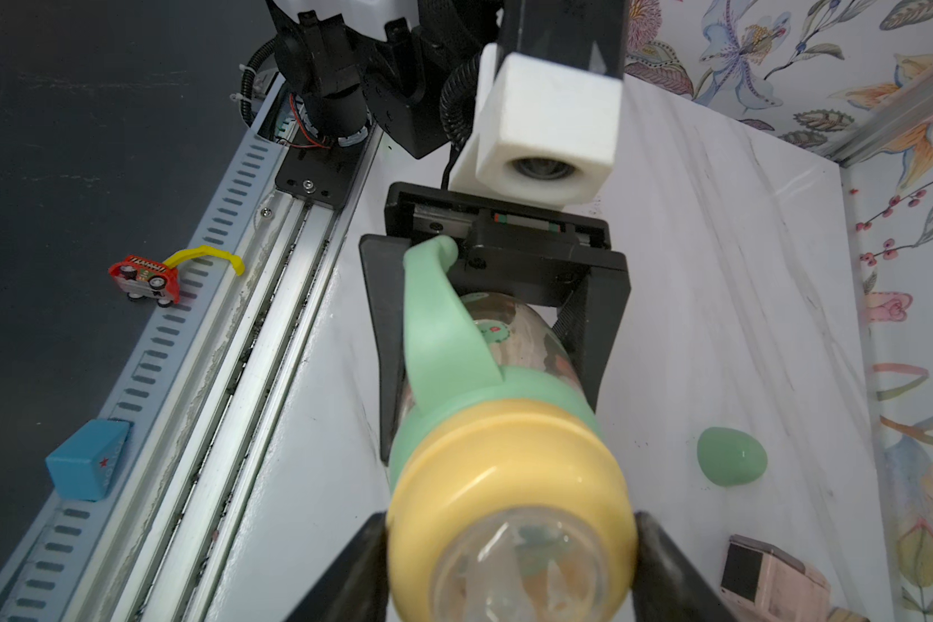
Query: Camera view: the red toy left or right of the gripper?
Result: Left
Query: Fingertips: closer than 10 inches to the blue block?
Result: No
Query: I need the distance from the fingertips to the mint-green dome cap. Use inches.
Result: About 15.4 inches
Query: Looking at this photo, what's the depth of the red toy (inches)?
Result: About 12.5 inches
